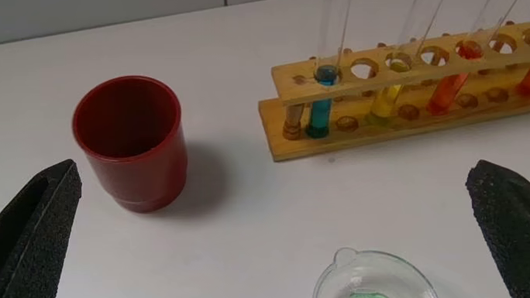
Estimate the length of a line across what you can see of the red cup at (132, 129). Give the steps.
Real size ≈ 11.2 cm
Opposite edges: (105, 82), (173, 201)
Size in the image = √((173 - 105)² + (201 - 82)²) = 137 px
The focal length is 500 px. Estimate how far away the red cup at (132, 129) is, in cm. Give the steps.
Depth = focal length × real size / size in the image = 500 × 11.2 / 137 = 40.9 cm
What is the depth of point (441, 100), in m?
0.444
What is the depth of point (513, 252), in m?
0.107
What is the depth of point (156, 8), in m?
0.557
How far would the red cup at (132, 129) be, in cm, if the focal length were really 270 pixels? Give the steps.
Depth = focal length × real size / size in the image = 270 × 11.2 / 137 = 22.1 cm
